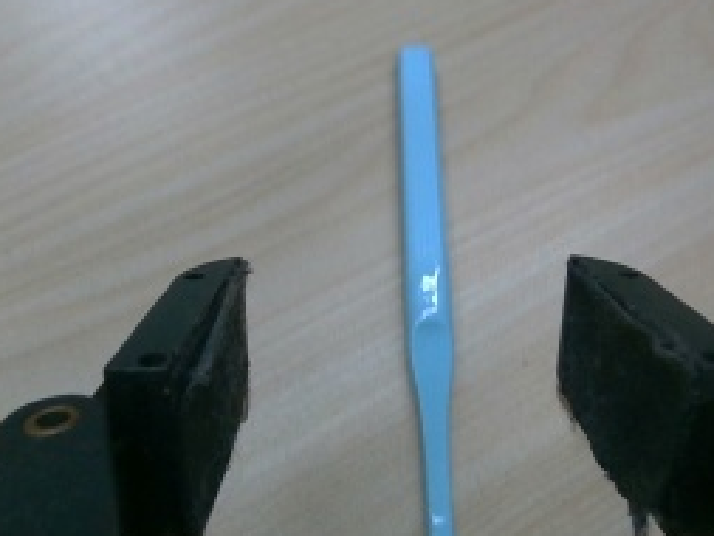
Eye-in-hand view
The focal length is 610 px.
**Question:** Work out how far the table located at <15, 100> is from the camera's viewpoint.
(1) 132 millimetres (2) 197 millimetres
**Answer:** (2)

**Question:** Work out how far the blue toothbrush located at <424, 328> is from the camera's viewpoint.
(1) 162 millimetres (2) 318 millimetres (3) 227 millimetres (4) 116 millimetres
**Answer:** (1)

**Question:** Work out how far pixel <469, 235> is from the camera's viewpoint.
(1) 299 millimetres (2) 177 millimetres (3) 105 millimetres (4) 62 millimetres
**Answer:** (2)

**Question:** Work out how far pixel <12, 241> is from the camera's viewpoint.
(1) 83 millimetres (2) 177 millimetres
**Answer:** (2)

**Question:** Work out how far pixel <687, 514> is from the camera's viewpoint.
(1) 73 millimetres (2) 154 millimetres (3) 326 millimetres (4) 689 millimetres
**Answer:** (1)

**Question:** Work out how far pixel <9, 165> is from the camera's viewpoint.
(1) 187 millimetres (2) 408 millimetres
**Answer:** (1)

